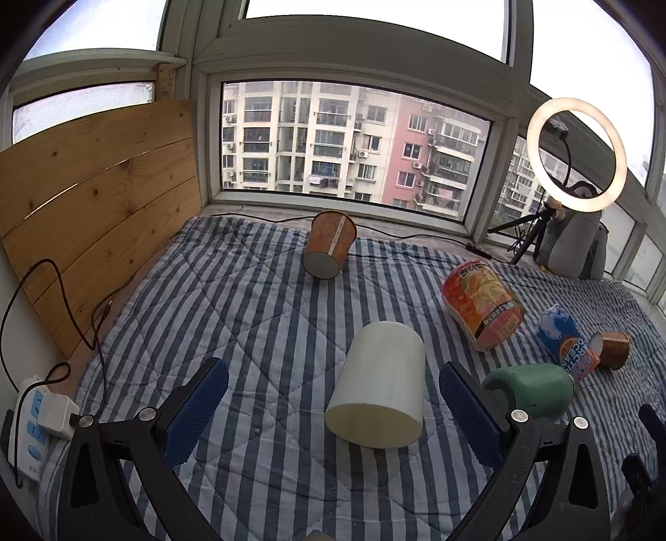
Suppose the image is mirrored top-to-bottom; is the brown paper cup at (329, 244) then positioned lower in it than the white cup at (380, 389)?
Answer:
yes
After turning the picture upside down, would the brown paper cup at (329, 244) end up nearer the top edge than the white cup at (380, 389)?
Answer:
no
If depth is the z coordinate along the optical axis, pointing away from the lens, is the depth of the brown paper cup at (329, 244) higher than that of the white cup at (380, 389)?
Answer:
yes
